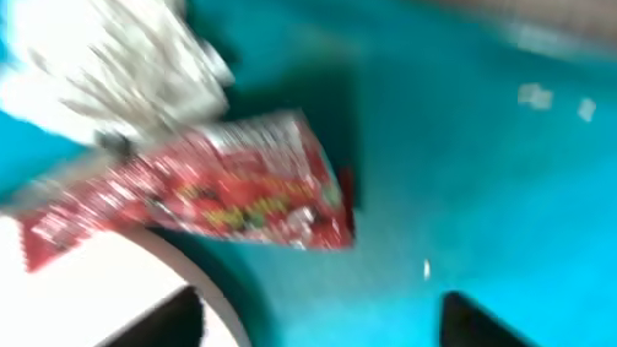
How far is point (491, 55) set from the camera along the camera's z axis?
12.8 centimetres

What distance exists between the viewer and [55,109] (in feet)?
0.46

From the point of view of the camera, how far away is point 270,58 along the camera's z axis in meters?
0.15

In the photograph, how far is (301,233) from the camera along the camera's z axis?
0.491 ft

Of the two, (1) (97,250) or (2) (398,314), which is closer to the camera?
(2) (398,314)

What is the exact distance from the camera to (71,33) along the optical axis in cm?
13.2

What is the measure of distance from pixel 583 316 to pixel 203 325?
14.9cm

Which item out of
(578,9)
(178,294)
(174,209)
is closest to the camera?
(178,294)

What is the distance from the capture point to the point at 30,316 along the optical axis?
0.23 m

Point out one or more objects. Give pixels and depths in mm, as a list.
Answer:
- wrapper [193,195]: 149 mm
- foil ball [107,57]: 134 mm

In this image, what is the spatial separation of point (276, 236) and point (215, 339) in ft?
0.23

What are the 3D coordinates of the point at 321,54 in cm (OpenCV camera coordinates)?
(0.5, -4.2, 14.1)

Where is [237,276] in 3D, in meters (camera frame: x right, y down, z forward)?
(-0.033, 0.048, 0.189)

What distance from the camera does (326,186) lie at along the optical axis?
141 mm

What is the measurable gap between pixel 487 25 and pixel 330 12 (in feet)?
0.17

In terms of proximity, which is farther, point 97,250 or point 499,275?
point 97,250

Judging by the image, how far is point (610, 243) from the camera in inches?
5.60

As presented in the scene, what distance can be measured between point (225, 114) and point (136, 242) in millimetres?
68
